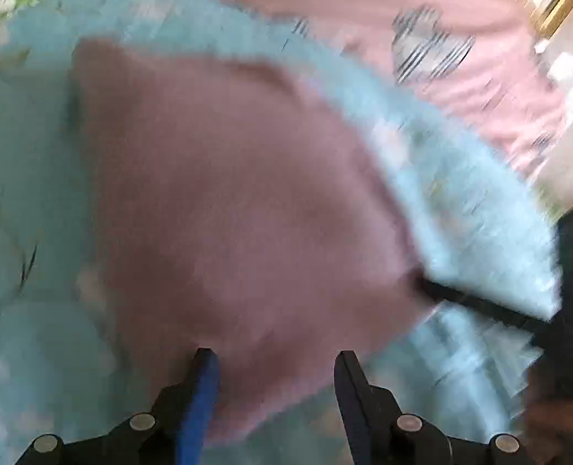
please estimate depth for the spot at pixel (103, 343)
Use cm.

roughly 12.1 centimetres

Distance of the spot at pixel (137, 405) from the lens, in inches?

roughly 4.3 inches

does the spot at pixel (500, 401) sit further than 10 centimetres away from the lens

yes

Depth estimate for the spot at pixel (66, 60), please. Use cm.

roughly 23.3 centimetres

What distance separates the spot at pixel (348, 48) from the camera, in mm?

roughly 516 millimetres

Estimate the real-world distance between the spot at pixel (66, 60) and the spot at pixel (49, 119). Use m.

roughly 0.099 metres

